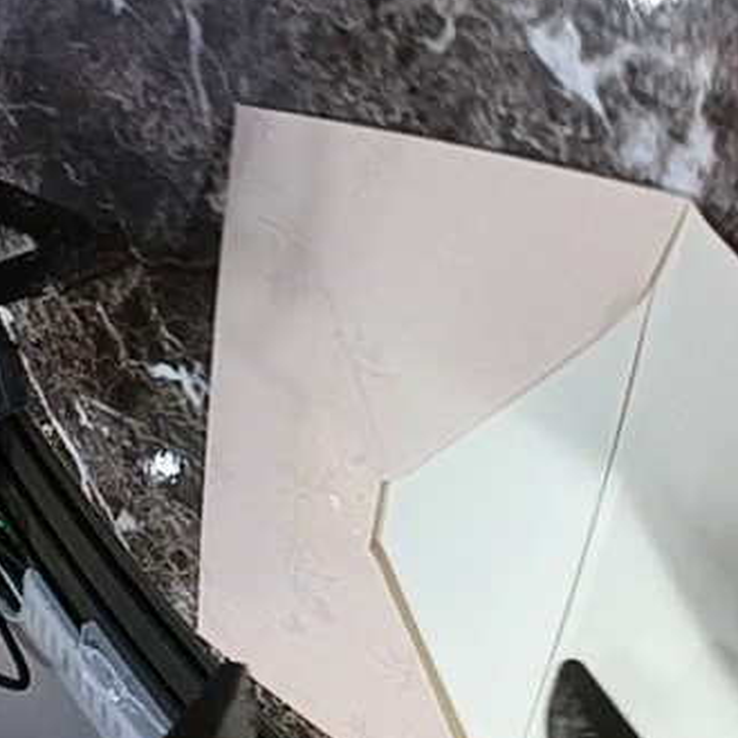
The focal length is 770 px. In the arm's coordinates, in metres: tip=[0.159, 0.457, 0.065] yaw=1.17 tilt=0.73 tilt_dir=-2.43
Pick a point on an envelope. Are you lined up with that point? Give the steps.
Envelope: at (496, 467)
Going straight down, the gripper lands at: (582, 553)
Offset right in the image ≈ -0.020 m
Offset up in the image ≈ 0.013 m
Image right, in the arm's axes = (cos(yaw), sin(yaw)) = (cos(1.17), sin(1.17)) = (0.390, 0.921)
Image up, in the arm's axes = (-sin(yaw), cos(yaw)) = (-0.921, 0.390)
Move = offset right × image right + offset up × image up = -0.020 × (0.390, 0.921) + 0.013 × (-0.921, 0.390) = (-0.020, -0.013) m
New position = tip + move = (0.159, 0.457) + (-0.020, -0.013) = (0.139, 0.444) m
Length of the move = √((-0.020)² + (-0.013)²) = 0.024 m
Lined up (within 0.02 m)? 0.024 ≥ 0.02, so no
